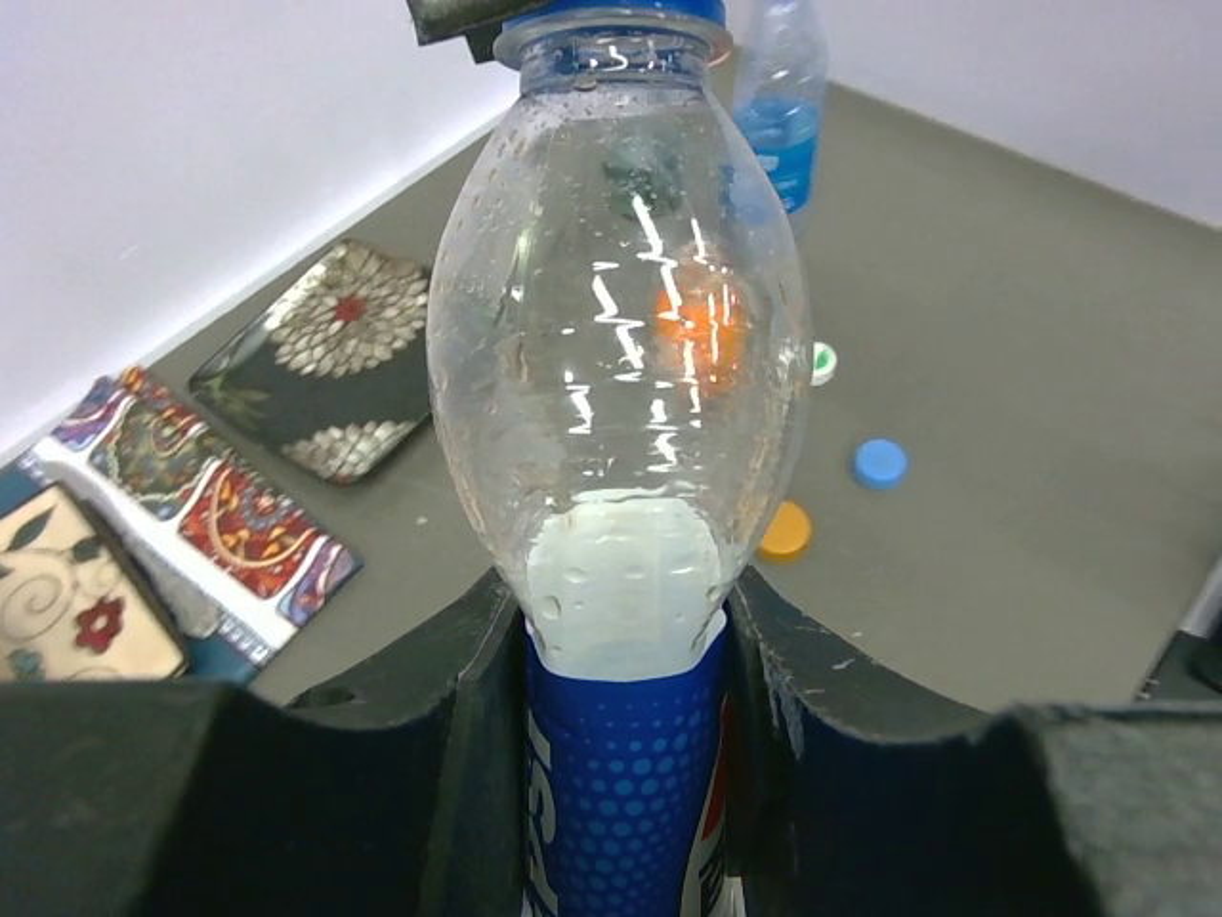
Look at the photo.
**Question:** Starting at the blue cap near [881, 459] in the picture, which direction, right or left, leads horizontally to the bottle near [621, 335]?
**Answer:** Left

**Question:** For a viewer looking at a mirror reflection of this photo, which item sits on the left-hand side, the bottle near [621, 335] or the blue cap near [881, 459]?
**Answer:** The blue cap

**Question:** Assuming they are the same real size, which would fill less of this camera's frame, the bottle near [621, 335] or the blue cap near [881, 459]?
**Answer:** The blue cap

